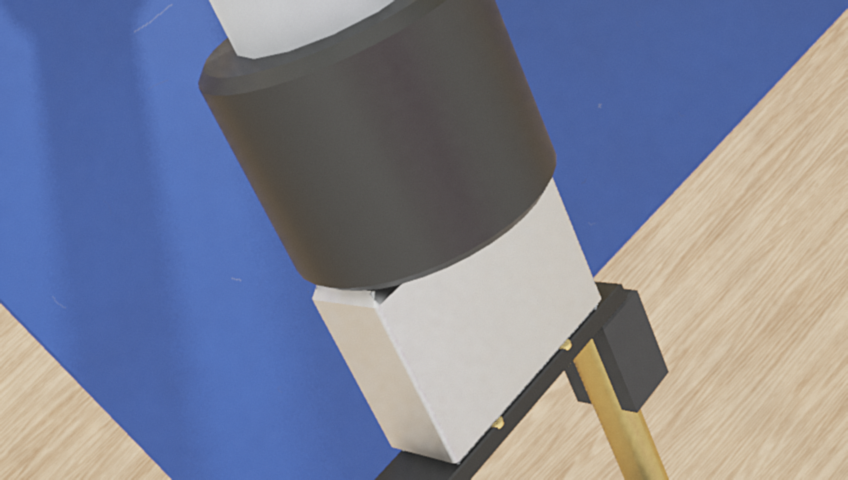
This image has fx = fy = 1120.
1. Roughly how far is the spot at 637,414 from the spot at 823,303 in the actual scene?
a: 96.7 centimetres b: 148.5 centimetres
a: 96.7 centimetres
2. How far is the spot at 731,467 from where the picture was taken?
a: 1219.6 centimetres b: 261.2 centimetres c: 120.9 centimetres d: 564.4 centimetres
c: 120.9 centimetres
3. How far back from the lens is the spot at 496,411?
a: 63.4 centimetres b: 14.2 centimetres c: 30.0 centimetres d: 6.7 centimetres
c: 30.0 centimetres
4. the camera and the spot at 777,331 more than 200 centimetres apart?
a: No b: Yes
a: No
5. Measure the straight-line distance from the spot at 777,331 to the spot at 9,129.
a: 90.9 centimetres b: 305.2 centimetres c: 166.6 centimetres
a: 90.9 centimetres
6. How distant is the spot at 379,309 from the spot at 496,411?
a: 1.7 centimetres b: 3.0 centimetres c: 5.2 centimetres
c: 5.2 centimetres
